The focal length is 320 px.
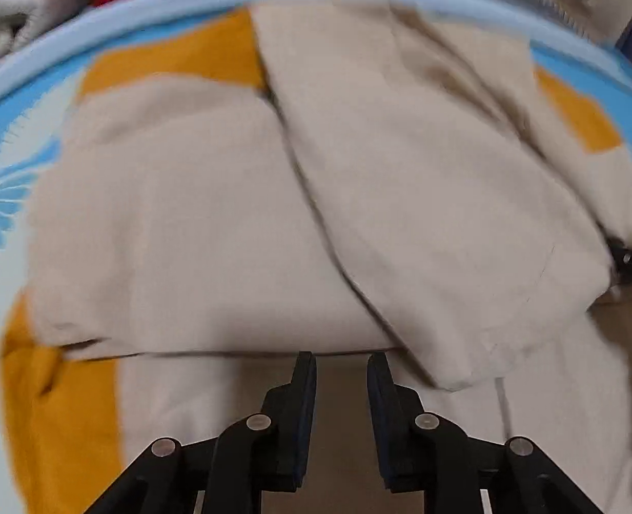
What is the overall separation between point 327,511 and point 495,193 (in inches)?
7.15

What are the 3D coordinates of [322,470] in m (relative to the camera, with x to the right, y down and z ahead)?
(0.001, 0.102, 0.127)

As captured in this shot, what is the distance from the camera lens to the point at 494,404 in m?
0.148

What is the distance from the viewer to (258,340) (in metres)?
0.146

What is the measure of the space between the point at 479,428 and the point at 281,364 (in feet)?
0.383

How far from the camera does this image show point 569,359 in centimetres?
16.1

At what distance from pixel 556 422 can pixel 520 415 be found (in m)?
0.035

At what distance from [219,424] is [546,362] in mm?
204

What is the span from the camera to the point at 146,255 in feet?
0.499

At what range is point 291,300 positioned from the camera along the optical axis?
14.6 centimetres

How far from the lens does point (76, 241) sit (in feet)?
0.473

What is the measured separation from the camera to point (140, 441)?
5.08 inches

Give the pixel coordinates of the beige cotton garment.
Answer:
[249, 219]

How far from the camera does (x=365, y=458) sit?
5.10 inches

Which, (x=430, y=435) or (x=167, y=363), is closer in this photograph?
(x=430, y=435)

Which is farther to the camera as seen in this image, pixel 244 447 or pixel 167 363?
pixel 167 363

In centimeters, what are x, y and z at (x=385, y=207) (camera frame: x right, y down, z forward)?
(3.2, -2.3, 14.1)
